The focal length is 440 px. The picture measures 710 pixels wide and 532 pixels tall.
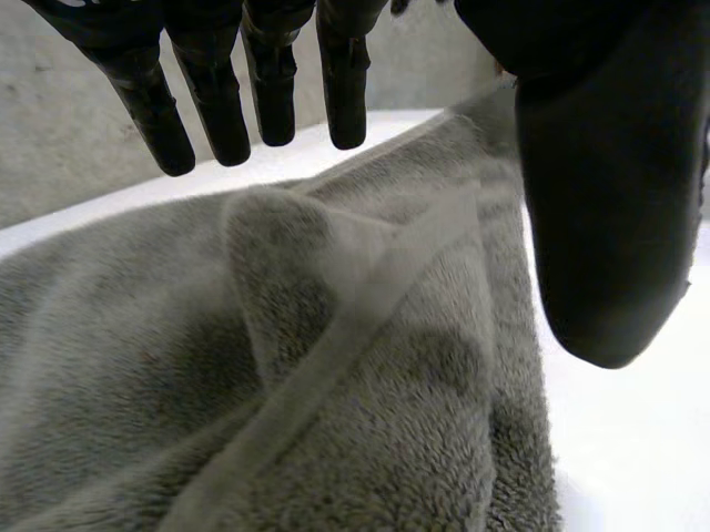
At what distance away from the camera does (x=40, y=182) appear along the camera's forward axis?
55.8 centimetres

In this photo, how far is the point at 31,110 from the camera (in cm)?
53.5

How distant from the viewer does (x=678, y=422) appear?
0.582 feet

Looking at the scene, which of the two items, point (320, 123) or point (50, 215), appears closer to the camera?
point (50, 215)

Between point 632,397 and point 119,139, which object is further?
point 119,139

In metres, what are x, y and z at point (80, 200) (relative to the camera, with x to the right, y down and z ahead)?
(-0.378, -0.096, 0.593)

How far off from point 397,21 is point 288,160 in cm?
52.1

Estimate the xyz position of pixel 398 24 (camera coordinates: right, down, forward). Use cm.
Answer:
(9.1, -52.4, 92.4)

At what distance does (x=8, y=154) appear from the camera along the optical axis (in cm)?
53.0

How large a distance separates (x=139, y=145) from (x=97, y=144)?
0.055m

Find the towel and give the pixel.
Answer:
[334,367]

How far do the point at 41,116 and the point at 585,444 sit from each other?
666 millimetres

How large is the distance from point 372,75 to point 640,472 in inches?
34.98

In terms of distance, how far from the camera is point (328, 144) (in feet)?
2.131

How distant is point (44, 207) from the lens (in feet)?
1.859

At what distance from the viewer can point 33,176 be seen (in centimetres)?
55.2

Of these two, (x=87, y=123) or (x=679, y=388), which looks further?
(x=87, y=123)

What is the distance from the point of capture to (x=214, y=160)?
27.19 inches
